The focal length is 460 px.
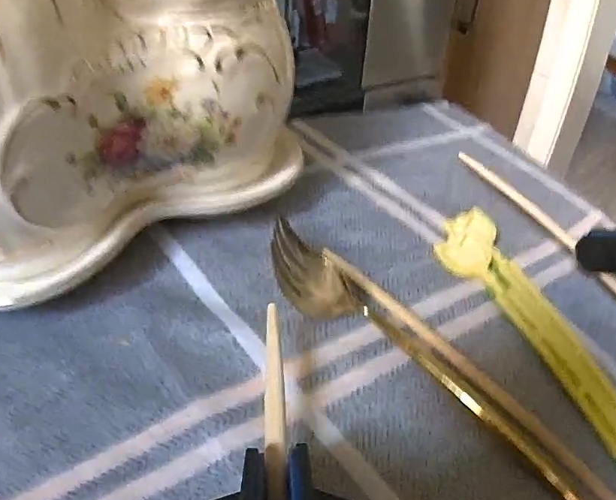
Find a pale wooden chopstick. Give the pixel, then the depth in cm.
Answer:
[276, 380], 14.1 cm

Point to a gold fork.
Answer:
(315, 280)

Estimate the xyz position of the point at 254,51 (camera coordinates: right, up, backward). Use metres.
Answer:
(-0.019, 0.077, -0.165)

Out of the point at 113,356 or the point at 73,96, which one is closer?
the point at 73,96

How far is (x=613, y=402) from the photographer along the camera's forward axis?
15.3 cm

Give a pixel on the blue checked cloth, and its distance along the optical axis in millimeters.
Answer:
(68, 425), 136 millimeters

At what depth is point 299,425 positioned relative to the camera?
145mm

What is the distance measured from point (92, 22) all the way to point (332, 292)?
136mm

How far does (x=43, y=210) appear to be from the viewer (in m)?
0.144

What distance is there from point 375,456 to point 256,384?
48 millimetres

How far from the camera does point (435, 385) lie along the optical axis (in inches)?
6.37

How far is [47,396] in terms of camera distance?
14.3 centimetres

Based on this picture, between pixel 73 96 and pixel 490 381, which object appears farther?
pixel 490 381

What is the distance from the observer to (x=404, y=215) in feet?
0.797

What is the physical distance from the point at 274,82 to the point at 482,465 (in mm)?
163

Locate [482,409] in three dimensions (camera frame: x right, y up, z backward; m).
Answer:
(0.064, -0.055, -0.151)

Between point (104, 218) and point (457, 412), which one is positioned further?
point (104, 218)

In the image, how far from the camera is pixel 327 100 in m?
0.568

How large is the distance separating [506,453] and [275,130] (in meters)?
0.161

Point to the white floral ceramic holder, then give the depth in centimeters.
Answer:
(68, 110), 13.0 centimeters

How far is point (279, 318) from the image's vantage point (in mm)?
170
